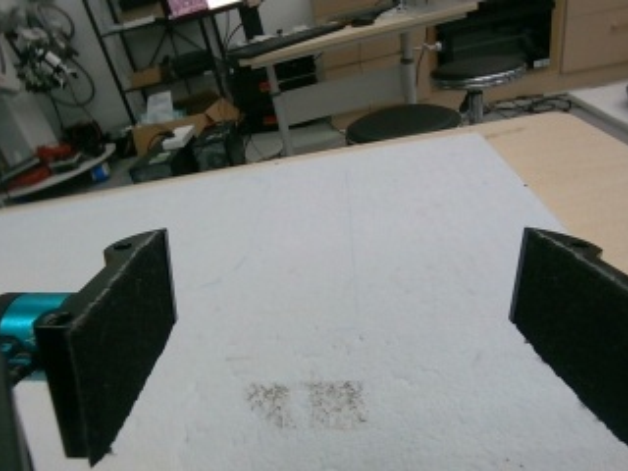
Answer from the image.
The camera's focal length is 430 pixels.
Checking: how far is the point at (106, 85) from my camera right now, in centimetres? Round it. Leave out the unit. 321
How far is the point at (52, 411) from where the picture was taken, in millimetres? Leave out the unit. 201
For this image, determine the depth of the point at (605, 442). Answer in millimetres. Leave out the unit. 145
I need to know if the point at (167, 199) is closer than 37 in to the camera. Yes
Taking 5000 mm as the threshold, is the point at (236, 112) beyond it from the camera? No
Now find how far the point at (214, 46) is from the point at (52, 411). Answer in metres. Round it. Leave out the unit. 3.26
